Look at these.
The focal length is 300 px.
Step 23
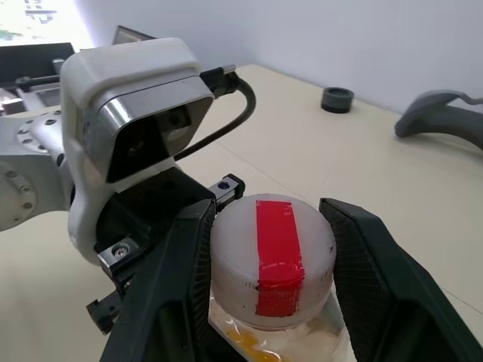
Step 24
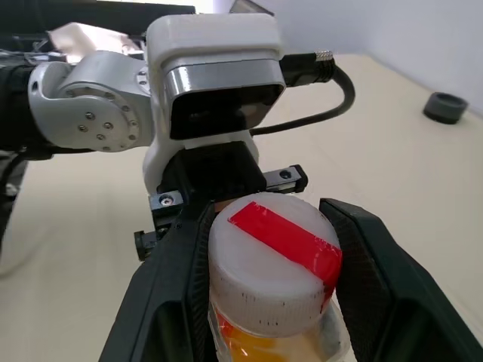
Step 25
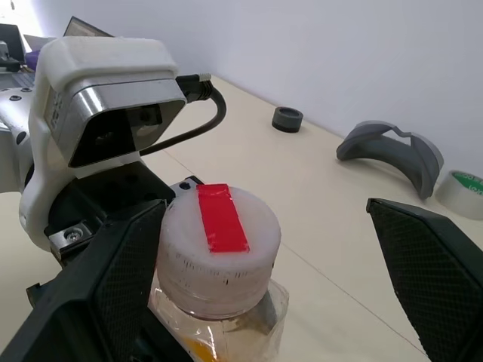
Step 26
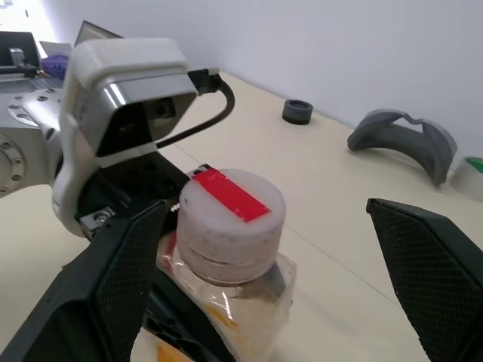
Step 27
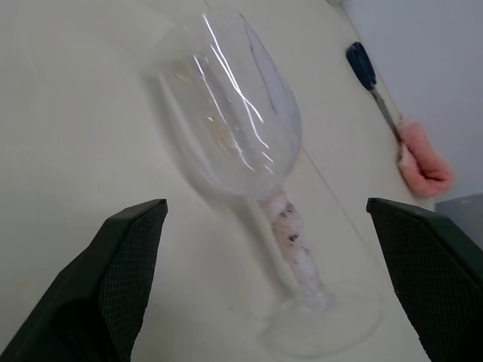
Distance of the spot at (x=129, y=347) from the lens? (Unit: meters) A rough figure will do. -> Approximately 0.07m.
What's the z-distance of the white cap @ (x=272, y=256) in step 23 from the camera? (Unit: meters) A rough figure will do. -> I'd estimate 0.08m.
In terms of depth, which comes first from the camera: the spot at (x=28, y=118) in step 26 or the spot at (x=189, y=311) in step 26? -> The nearer one is the spot at (x=189, y=311) in step 26.
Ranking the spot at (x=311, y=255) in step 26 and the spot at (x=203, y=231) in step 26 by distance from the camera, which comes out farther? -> I think the spot at (x=311, y=255) in step 26.
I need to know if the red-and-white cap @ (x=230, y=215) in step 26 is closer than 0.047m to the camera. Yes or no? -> No
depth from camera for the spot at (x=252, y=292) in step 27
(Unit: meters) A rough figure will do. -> Approximately 0.16m.
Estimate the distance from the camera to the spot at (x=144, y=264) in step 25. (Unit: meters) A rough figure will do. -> Its depth is about 0.08m.
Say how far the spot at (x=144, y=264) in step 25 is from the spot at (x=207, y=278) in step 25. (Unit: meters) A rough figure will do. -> I get 0.02m.
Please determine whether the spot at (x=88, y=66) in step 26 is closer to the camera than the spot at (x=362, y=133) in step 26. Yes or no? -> Yes
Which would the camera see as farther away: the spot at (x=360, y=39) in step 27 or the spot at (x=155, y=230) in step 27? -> That would be the spot at (x=360, y=39) in step 27.
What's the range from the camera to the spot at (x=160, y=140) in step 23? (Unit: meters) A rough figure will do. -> 0.12m.
